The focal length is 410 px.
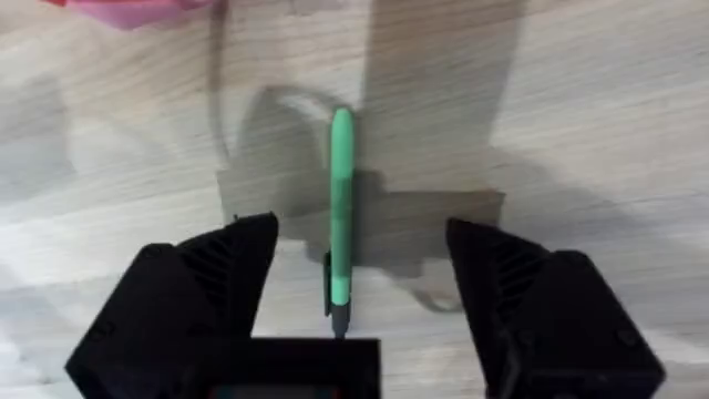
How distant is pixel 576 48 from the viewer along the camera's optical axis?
0.15 metres

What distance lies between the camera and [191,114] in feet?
0.61

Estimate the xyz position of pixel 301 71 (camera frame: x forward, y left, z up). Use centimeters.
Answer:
(17.1, 2.4, 5.2)

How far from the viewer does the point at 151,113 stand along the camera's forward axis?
0.19 meters

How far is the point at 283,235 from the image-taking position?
21.7 centimetres

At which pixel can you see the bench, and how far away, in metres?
(598, 100), 0.165 metres

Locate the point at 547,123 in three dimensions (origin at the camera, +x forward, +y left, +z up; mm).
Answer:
(172, -80, 30)

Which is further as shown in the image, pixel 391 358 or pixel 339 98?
pixel 391 358

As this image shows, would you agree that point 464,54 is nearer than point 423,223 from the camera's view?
Yes

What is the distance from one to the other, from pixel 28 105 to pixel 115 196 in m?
0.06

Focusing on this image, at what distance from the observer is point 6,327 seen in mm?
285

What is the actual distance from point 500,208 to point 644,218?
2.63 inches

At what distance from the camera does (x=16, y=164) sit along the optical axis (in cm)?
21.1

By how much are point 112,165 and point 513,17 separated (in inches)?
7.79

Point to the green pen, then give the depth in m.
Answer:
(340,205), 0.196 m

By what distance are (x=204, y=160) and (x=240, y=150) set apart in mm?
20

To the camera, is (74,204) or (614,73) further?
(74,204)

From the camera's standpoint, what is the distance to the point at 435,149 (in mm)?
183

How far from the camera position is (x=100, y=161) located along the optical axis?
0.20 m
